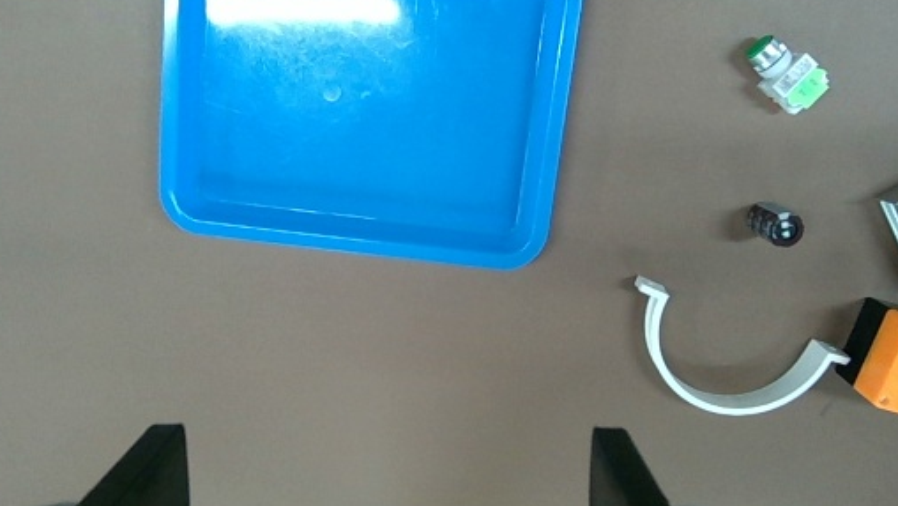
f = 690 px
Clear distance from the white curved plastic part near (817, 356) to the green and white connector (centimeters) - 17.2 centimeters
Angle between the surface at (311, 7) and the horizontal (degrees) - 0 degrees
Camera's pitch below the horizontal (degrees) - 74 degrees
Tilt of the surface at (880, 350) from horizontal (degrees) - 83 degrees
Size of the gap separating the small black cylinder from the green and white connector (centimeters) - 7.6 centimeters
